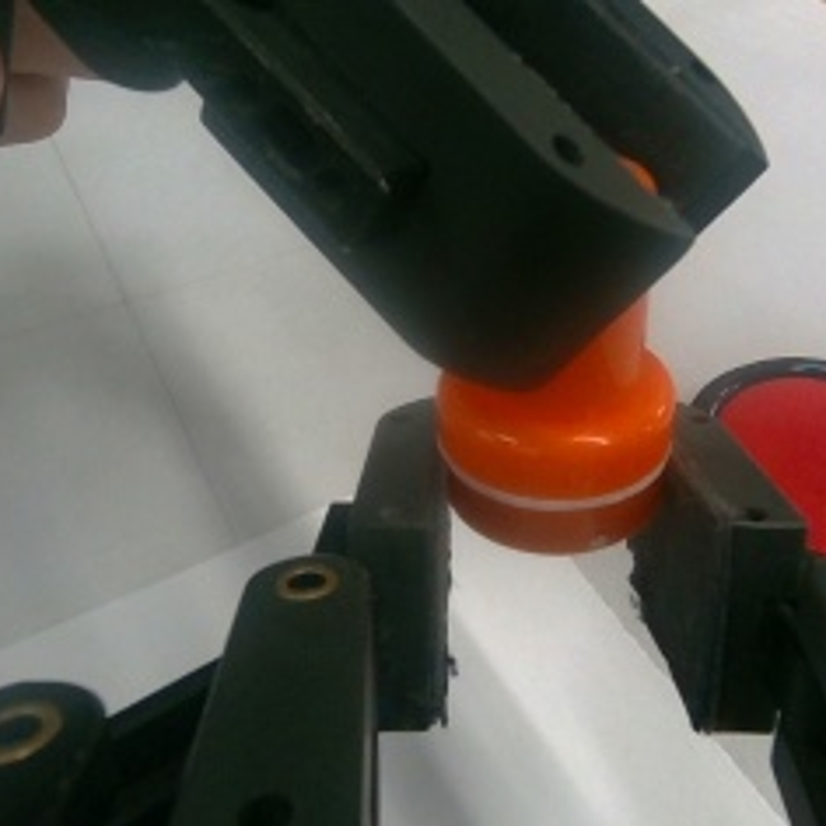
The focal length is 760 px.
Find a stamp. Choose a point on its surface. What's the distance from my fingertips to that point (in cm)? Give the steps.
Where the fingertips would meet: pixel (535, 463), depth ≈ 11.2 cm
Stamp: pixel (558, 442), depth ≈ 7.5 cm
Ahead = object depth − fingertip depth = 7.5 − 11.2 = -3.7 cm
Right of the fingertips ≈ -0.1 cm
Down from the fingertips ≈ -0.4 cm
Total distance = √(ahead² + right² + down²) = √((-3.7)² + (-0.1)² + (-0.4)²) = 3.7 cm
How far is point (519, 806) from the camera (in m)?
0.133
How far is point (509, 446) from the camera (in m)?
0.074
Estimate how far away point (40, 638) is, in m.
0.150
